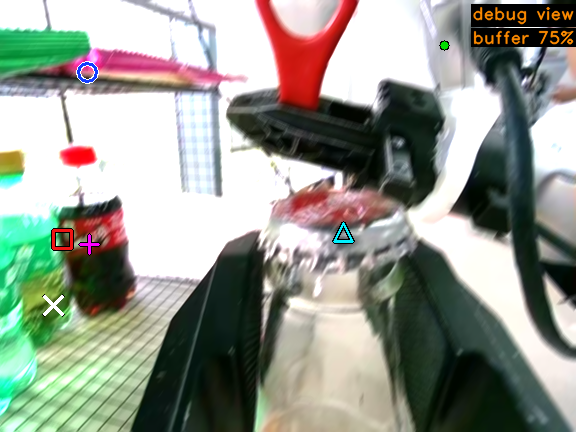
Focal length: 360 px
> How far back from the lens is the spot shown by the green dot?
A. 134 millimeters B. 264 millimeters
A
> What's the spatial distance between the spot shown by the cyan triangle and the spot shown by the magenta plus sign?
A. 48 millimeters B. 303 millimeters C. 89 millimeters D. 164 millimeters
B
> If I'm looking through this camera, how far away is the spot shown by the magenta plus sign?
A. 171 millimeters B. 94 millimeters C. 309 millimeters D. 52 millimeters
C
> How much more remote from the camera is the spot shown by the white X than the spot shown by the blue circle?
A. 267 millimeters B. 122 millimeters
B
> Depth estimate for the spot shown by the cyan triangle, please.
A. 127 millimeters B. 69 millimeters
B
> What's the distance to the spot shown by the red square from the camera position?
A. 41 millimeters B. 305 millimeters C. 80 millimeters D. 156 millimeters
B
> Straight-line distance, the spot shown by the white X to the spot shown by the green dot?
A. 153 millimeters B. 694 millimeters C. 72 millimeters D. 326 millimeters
D
